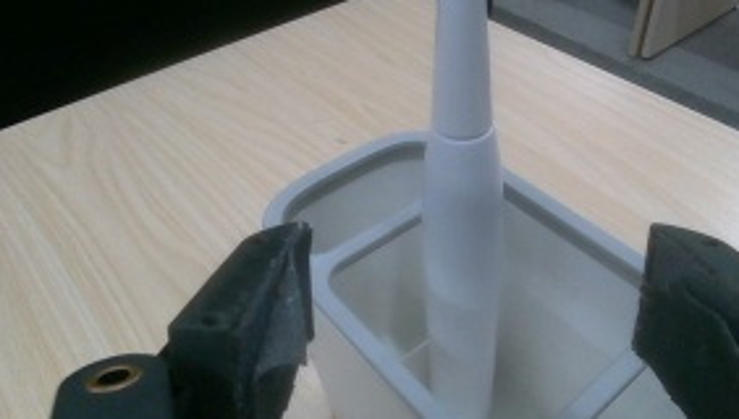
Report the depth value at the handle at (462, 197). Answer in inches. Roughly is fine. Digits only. 6
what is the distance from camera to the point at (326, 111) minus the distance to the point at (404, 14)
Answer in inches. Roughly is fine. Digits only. -4
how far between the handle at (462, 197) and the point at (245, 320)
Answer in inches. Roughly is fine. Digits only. 3
